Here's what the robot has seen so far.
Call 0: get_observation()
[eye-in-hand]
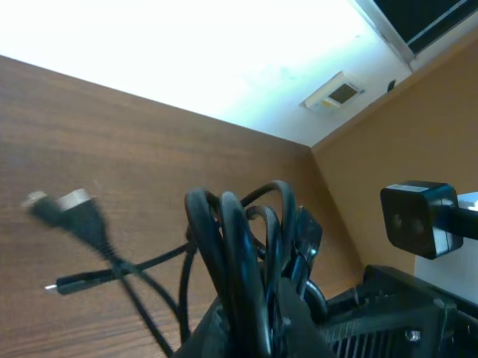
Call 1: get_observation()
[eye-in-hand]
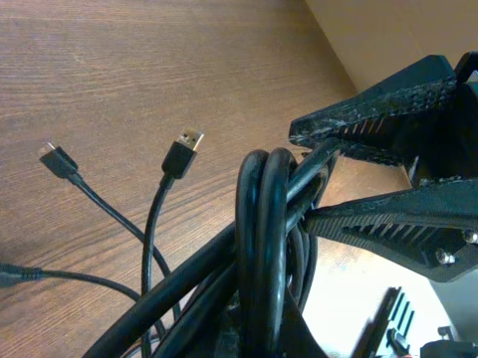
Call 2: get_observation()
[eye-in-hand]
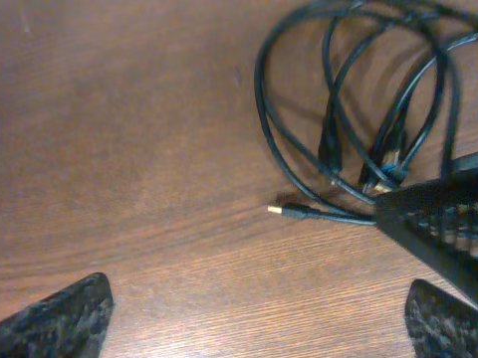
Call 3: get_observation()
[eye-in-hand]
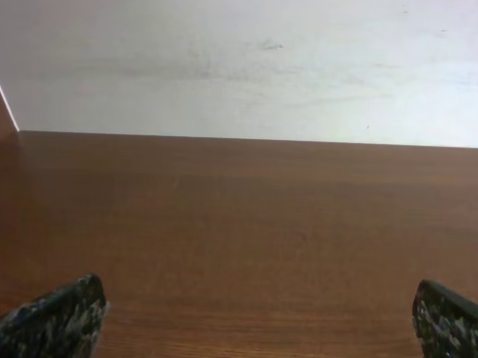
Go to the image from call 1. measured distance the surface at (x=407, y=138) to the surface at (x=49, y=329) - 30.5cm
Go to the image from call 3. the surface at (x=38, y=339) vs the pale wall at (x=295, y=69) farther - the pale wall at (x=295, y=69)
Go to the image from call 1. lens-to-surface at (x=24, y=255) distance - 28.4cm
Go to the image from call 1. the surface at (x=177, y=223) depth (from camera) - 38.2cm
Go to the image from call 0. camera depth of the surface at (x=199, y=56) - 58.1cm
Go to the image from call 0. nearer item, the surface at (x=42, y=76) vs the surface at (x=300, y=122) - the surface at (x=42, y=76)
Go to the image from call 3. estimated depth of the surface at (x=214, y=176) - 50.0cm
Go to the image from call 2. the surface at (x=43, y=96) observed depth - 31.2cm
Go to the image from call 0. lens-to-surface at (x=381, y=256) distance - 85.7cm
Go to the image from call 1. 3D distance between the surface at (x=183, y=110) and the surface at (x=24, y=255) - 25.6cm
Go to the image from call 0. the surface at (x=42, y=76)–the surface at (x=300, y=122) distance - 60.7cm
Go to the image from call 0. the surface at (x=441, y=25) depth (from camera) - 76.7cm
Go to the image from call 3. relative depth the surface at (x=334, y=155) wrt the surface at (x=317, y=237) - 18.3cm
